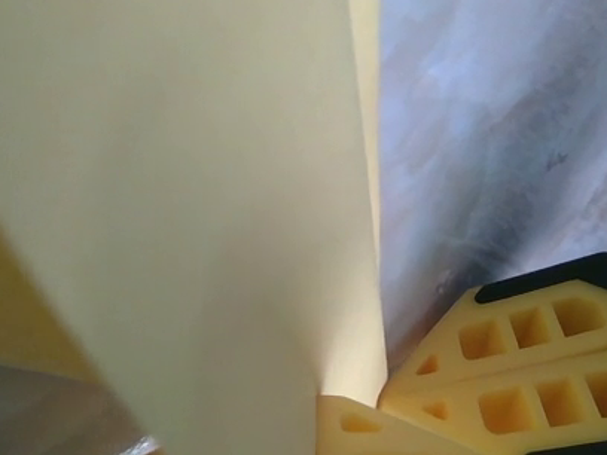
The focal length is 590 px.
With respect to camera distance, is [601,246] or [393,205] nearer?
[393,205]

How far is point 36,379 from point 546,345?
97mm

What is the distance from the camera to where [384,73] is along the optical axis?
0.090 m

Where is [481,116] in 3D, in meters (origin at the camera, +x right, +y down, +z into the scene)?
(0.037, -0.023, 0.122)

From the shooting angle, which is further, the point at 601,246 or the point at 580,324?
the point at 601,246

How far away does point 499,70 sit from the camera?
118mm

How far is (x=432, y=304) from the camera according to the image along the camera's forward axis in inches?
6.17

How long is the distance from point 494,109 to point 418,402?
66 millimetres

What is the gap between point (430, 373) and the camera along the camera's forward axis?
0.134m

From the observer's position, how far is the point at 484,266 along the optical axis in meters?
0.175

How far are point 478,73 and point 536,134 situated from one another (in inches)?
1.91

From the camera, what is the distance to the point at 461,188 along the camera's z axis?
0.437 ft

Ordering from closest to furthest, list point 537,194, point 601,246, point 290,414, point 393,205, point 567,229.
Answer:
point 290,414
point 393,205
point 537,194
point 567,229
point 601,246

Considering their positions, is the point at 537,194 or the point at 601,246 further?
the point at 601,246

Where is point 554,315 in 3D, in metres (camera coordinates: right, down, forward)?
(0.055, 0.019, 0.127)

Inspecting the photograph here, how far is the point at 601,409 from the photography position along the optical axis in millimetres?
114

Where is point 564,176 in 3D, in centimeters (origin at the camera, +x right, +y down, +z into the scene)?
(8.6, -1.7, 19.0)

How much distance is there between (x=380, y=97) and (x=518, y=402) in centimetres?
6.7

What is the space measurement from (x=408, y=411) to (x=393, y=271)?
30 mm

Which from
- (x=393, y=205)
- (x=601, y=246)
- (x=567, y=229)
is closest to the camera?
(x=393, y=205)

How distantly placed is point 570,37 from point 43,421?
0.134 metres

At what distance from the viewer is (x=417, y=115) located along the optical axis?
0.103 metres

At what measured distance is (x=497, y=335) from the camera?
0.130 m
